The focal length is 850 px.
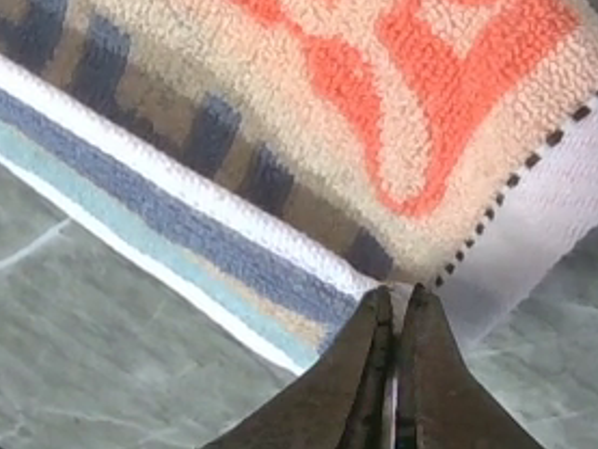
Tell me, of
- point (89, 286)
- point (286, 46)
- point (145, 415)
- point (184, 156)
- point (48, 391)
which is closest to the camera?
point (286, 46)

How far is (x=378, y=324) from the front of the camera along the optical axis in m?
0.124

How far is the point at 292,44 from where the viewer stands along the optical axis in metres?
0.148

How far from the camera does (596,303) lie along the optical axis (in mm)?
162

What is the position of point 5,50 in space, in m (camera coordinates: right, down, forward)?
(-0.058, -0.035, 0.181)

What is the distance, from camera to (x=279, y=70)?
0.502ft

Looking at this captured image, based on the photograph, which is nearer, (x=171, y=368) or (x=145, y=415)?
(x=171, y=368)

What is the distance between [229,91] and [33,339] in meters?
0.158

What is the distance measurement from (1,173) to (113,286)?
42mm

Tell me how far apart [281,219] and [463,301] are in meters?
0.038

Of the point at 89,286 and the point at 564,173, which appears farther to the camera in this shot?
the point at 89,286

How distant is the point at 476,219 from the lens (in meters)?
0.140

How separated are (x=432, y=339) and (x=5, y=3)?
0.385 feet

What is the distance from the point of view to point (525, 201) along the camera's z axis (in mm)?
133

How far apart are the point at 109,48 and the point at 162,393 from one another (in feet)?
0.424

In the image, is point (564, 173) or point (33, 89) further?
point (33, 89)

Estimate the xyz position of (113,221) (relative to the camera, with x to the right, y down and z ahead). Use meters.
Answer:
(-0.039, -0.001, 0.191)

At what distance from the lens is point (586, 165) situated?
4.91 inches

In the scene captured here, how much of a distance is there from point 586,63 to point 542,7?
0.034 feet

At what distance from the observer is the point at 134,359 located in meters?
0.264

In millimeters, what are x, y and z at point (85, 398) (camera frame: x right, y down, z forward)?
(-70, 58, 297)

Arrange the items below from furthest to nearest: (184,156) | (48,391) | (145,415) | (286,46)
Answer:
(48,391)
(145,415)
(184,156)
(286,46)

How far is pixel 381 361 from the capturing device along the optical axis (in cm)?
11.1
